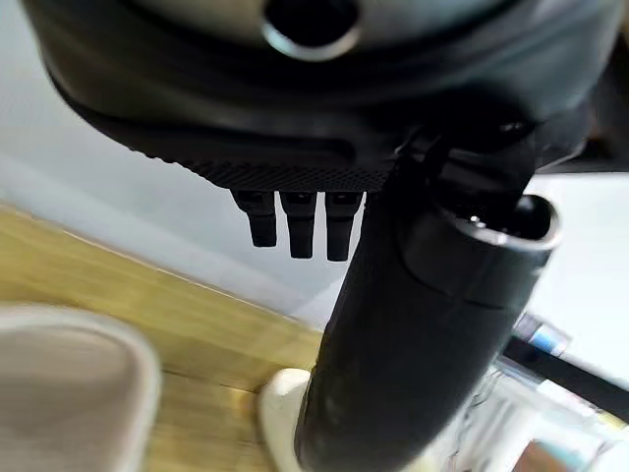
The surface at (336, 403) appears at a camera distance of 7.6 centimeters.
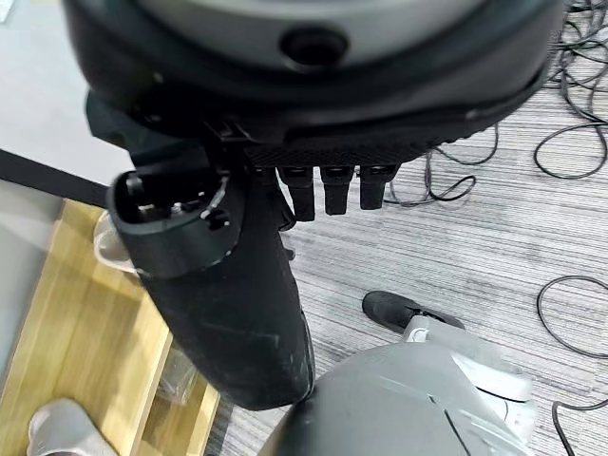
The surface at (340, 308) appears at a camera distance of 62.1 centimeters.
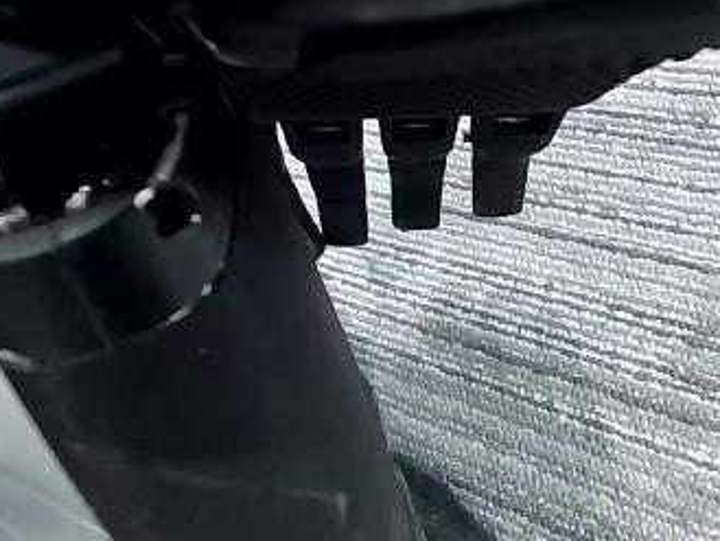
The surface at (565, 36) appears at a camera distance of 5.4 centimeters.
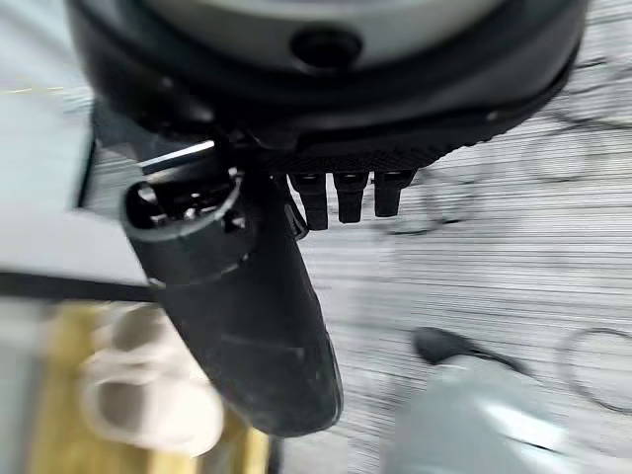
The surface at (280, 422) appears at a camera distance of 9.5 centimeters.
